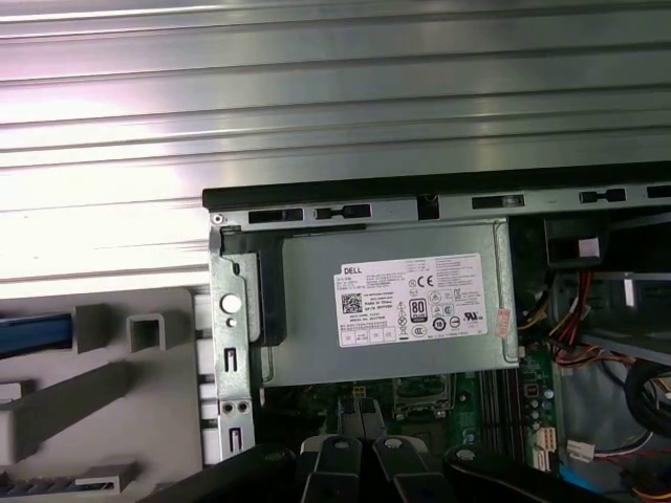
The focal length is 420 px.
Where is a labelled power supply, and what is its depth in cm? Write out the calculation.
Location: (398, 304)
Endpoints: (246, 298), (512, 278)
Apparent size = sqrt((512 - 246)**2 + (298 - 278)**2) = 267 px
Real size ~ 13.7 cm
Distance = focal length * real size / apparent size = 420 * 13.7 / 267 = 21.6 cm
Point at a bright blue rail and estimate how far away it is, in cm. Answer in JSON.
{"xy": [34, 335], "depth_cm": 28.8}
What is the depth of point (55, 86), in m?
0.378
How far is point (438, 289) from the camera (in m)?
0.216
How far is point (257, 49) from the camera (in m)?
0.382
